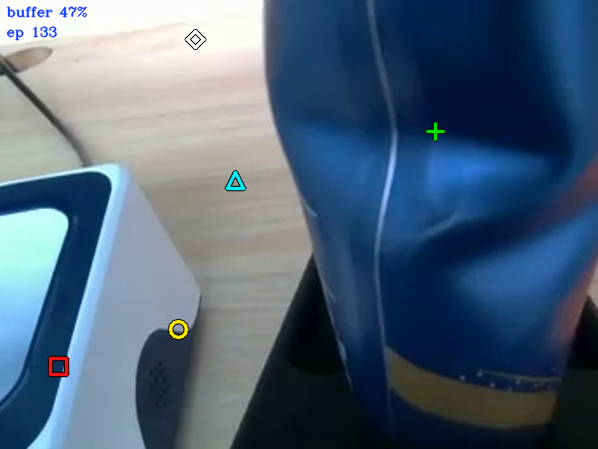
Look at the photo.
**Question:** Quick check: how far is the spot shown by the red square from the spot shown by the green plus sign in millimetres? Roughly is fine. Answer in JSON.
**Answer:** {"result_mm": 117}

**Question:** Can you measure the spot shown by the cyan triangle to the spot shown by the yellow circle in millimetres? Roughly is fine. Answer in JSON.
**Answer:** {"result_mm": 110}

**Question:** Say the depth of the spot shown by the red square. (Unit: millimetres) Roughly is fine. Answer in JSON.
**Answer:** {"result_mm": 136}

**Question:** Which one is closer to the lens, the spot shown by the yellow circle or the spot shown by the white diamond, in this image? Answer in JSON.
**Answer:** {"result": "spot shown by the yellow circle"}

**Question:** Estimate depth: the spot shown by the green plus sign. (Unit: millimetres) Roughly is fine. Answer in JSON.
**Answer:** {"result_mm": 47}

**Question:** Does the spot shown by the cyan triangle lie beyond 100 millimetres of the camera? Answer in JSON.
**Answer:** {"result": true}

